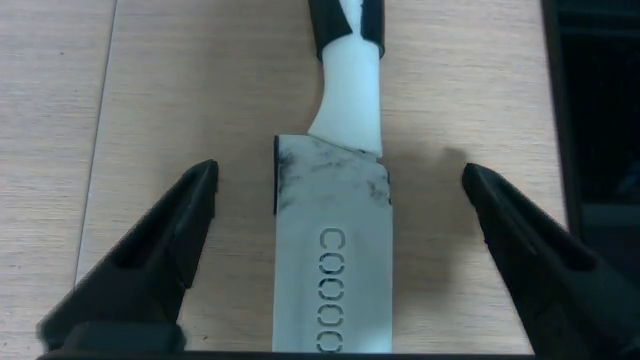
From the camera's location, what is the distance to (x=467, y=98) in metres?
0.152

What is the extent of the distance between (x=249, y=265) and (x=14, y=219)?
10.3 cm

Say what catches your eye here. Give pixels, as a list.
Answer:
- knife (335,230)

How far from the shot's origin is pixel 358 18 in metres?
0.138

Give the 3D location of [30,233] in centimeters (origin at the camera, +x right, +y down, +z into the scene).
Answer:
(-12.3, 2.3, 13.7)

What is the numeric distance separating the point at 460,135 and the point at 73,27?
0.190 m

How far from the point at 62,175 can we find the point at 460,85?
7.26 inches

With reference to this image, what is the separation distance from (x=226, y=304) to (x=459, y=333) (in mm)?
97

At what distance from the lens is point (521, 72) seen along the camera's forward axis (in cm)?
15.1

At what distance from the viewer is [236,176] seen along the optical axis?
0.145 m

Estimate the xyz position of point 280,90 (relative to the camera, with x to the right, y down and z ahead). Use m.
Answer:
(-0.018, -0.042, 0.151)

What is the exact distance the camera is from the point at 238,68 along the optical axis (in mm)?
153

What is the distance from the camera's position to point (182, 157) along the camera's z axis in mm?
143

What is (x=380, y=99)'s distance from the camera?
15.1 cm

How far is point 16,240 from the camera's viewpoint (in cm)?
13.7
